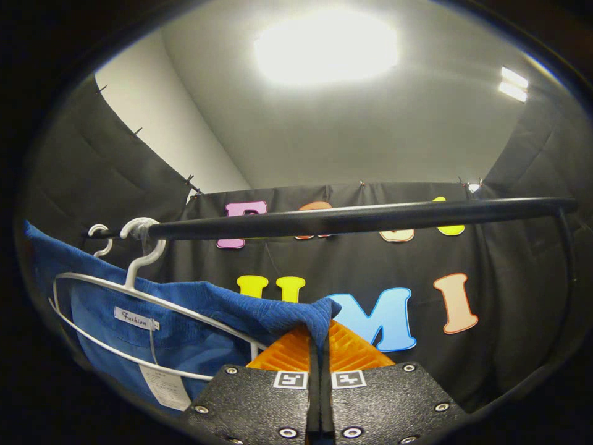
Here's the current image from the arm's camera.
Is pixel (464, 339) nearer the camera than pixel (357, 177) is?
Yep
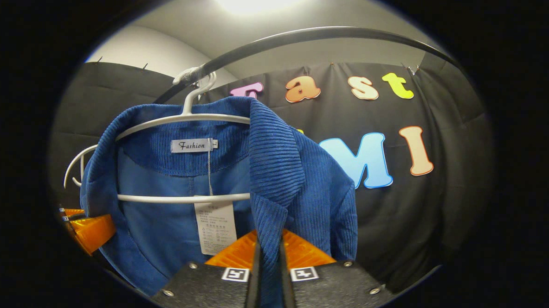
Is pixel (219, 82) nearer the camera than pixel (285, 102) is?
Nope
